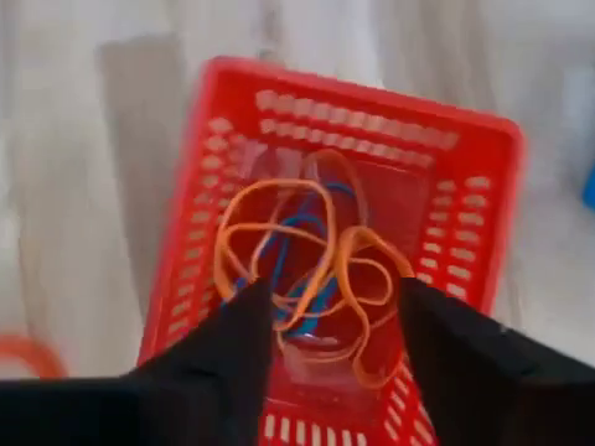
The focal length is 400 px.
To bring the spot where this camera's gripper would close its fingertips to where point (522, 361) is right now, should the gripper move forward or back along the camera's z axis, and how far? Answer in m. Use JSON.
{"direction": "back", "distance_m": 0.047}

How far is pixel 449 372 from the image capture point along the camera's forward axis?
0.076m

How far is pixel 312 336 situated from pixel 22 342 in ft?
0.454

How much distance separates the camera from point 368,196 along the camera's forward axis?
0.609ft

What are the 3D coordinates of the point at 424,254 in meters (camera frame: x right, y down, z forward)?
(0.057, 0.014, 0.179)

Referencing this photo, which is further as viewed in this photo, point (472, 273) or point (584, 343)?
point (584, 343)

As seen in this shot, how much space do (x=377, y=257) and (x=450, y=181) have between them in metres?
0.046

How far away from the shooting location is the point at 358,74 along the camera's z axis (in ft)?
0.625

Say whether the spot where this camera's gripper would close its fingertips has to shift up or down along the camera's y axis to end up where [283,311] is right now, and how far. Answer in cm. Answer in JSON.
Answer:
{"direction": "down", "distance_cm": 2.1}

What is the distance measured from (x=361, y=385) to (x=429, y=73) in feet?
0.498

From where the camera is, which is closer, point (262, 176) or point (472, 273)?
point (472, 273)

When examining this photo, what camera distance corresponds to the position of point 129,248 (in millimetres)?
192

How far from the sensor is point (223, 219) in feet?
0.549

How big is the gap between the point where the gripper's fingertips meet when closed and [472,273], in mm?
61

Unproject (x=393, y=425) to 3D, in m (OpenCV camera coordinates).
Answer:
(0.042, 0.089, 0.174)

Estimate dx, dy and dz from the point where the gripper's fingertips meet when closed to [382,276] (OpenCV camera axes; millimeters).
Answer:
(27, 7, 77)

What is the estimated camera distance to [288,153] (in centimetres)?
18.5

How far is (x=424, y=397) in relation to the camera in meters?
0.088

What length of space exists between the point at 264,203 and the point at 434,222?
0.250ft

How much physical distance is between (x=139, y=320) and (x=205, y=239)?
65mm

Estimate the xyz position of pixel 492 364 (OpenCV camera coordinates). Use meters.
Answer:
(0.031, 0.022, 0.062)

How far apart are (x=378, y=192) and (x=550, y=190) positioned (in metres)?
0.085

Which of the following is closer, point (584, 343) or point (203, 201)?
point (203, 201)

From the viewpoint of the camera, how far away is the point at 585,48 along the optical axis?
190 millimetres

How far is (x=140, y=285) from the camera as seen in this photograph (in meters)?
0.192
